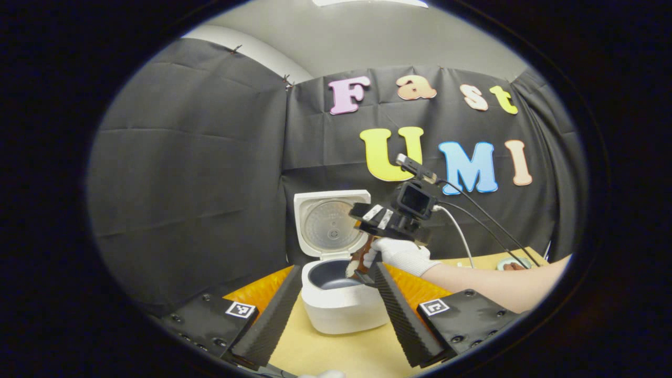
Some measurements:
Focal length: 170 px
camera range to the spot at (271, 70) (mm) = 915
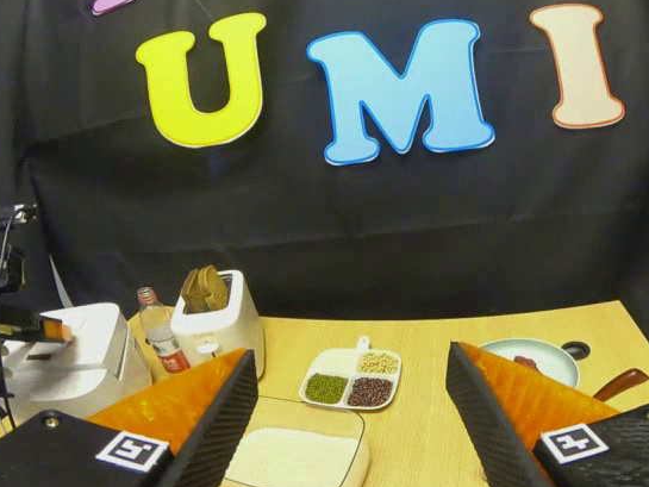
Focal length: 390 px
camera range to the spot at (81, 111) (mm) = 813
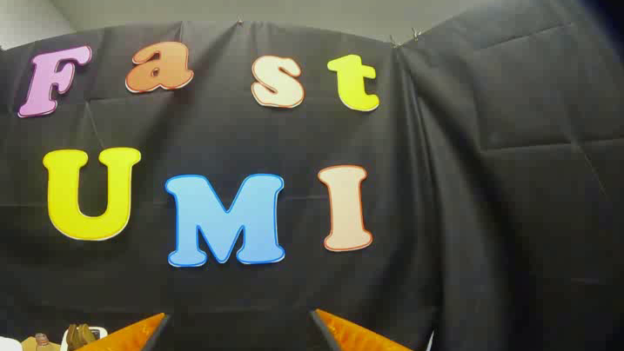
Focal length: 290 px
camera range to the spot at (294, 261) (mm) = 848
